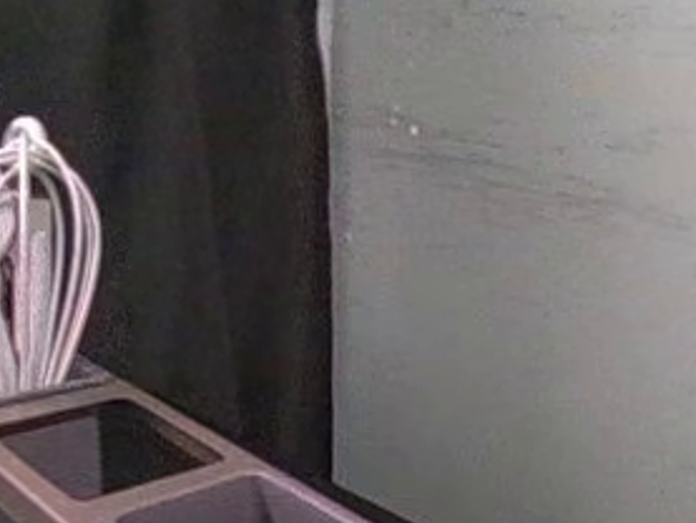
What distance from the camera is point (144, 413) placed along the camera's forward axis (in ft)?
1.049

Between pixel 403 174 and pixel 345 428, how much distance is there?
11.43 inches

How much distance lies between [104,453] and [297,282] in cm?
67.1

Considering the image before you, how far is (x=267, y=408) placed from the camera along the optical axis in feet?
3.383

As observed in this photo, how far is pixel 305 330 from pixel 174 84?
10.45 inches

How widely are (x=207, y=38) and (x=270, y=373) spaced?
330mm

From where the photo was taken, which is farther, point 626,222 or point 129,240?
point 129,240

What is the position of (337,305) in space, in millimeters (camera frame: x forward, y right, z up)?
(1036, -9, -47)

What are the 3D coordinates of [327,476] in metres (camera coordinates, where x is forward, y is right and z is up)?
(1.081, -0.021, -0.237)

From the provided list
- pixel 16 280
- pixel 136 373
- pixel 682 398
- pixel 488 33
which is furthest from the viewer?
pixel 136 373

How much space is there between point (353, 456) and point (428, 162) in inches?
13.34

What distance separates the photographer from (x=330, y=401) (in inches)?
41.32

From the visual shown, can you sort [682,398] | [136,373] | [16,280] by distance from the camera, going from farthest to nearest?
1. [136,373]
2. [682,398]
3. [16,280]

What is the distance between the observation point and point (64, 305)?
0.347m

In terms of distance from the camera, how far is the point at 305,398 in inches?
40.36

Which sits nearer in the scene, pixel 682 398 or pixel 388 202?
pixel 682 398

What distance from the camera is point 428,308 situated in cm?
94.5

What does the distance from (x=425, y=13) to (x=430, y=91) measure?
0.067 metres

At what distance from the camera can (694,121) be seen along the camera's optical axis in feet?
2.354

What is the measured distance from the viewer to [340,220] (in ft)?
3.336

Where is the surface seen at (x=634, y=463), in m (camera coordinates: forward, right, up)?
(0.798, 0.239, -0.169)

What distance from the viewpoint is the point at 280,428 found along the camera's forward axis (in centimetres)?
103.5

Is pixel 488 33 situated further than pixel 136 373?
No
